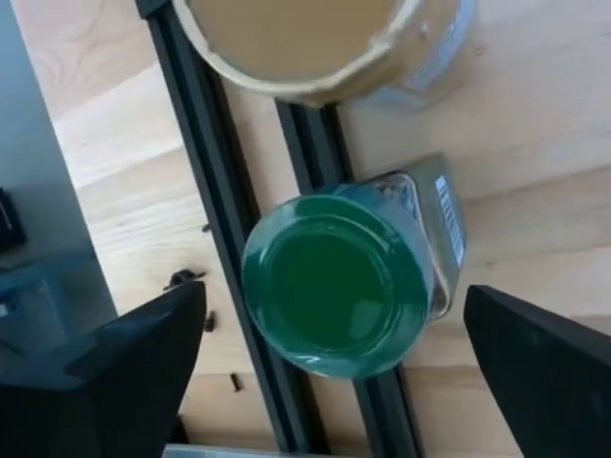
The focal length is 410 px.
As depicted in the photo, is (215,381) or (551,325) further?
(215,381)

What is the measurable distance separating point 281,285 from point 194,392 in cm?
21.9

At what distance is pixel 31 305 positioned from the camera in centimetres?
130.7

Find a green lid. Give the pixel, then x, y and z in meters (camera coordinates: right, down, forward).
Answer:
(339,283), at (0.008, 0.013, 0.098)

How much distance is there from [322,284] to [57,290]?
56.43 inches

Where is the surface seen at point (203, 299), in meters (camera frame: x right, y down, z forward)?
(-0.027, 0.019, 0.109)

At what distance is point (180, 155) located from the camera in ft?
0.804

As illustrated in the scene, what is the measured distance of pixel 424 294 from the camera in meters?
0.094

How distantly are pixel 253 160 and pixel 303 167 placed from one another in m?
0.041

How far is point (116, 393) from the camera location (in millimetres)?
67

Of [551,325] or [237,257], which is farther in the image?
[237,257]

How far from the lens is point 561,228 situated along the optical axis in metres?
0.173

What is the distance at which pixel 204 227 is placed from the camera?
0.248 metres

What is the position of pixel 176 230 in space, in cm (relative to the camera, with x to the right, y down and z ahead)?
(-8.2, 0.1, 25.9)

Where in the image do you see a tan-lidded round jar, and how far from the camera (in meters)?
(311, 46), 0.084 meters

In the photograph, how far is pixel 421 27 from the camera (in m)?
0.081

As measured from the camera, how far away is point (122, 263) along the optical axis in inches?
11.24

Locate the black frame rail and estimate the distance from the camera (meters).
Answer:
(218, 191), 0.218 meters

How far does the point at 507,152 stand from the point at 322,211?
117 mm

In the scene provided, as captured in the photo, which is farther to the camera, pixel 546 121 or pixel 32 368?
pixel 546 121
